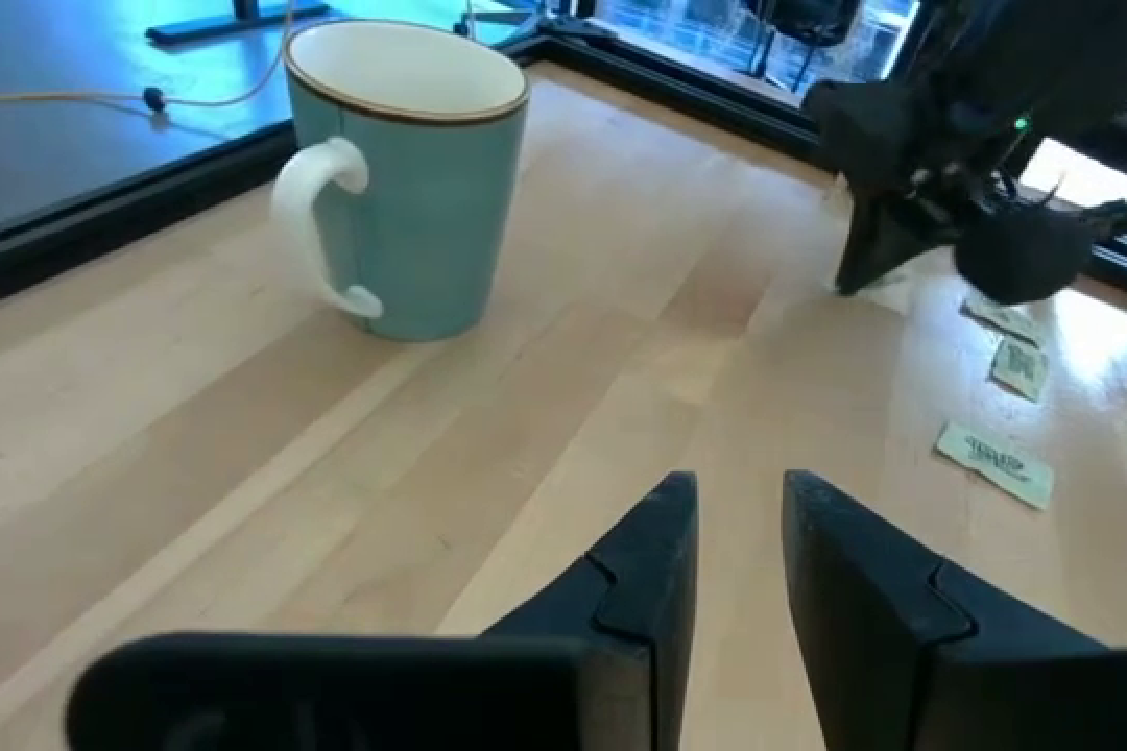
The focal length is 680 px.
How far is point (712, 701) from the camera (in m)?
0.236
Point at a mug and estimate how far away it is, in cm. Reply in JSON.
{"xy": [410, 97], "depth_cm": 25.3}
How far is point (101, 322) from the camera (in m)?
0.290
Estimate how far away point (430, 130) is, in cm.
25.2
